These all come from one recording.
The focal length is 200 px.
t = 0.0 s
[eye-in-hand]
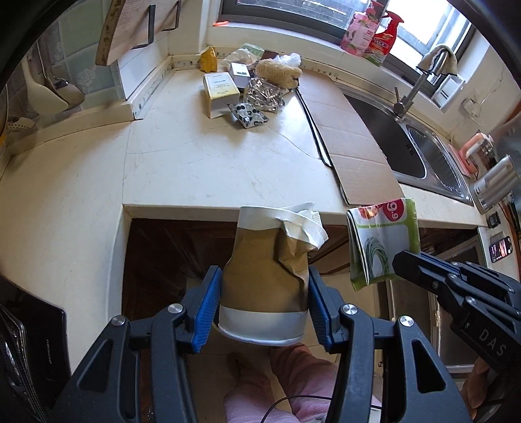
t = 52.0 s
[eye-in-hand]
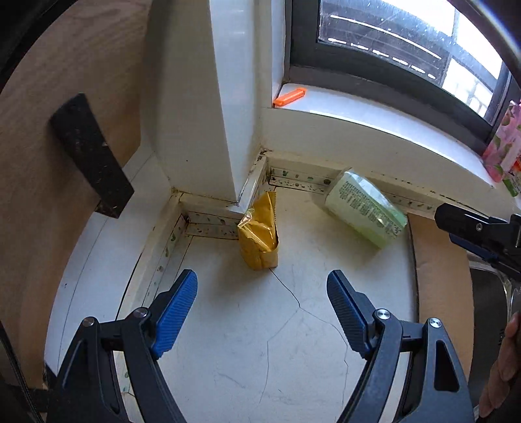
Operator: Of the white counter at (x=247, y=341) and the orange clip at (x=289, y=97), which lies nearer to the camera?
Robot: The white counter.
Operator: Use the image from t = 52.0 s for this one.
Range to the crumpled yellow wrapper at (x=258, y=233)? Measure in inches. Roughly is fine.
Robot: Approx. 8 inches.
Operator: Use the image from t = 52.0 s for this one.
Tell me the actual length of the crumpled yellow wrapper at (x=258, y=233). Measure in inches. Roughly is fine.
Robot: Approx. 3 inches.
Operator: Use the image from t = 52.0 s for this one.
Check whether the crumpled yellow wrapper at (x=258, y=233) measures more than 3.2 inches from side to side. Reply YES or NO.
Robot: NO.
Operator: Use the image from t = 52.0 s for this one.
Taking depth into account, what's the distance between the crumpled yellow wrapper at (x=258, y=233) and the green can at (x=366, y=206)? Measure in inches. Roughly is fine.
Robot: Approx. 5 inches.
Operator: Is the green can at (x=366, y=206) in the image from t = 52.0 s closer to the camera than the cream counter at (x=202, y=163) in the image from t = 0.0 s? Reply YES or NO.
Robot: YES.
